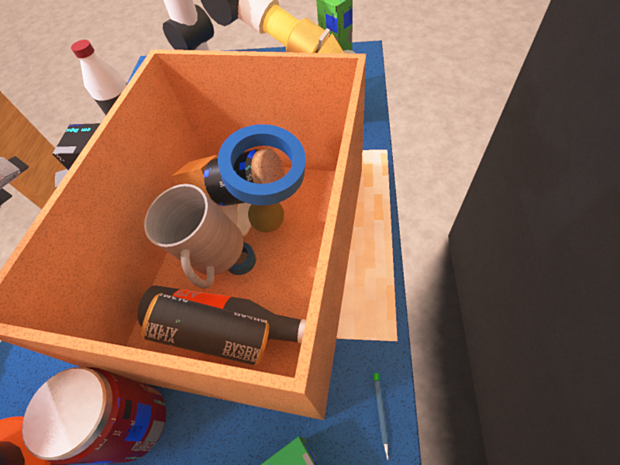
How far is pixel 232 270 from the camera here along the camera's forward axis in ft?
1.782

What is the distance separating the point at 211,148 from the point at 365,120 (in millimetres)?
298

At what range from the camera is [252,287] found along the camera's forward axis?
21.33 inches

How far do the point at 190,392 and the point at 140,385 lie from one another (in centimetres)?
6.4

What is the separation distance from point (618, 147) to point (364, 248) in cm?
43.5

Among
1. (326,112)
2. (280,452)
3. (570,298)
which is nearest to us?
(280,452)

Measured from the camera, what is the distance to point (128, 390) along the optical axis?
1.281 ft

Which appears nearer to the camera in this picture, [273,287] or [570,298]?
[273,287]

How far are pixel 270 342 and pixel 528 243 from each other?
2.285 feet

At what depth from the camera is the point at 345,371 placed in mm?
470

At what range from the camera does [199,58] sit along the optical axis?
0.498 meters

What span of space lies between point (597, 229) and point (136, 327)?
76.6 cm

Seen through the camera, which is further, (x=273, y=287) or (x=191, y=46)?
(x=191, y=46)

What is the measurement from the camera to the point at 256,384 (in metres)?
0.264

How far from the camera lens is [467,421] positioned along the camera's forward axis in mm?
1206

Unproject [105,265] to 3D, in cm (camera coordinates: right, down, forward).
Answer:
(-25.7, 4.1, 45.7)

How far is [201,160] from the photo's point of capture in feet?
1.749

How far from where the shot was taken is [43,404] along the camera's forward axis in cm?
35.2

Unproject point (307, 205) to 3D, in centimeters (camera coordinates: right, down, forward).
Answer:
(-0.5, -4.5, 61.1)

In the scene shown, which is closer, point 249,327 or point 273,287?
point 249,327

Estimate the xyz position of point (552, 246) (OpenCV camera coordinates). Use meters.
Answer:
(0.511, 0.030, 0.764)

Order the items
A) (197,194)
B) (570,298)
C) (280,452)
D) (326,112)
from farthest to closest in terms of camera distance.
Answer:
(570,298), (326,112), (197,194), (280,452)

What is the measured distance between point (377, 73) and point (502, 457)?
42.76 inches
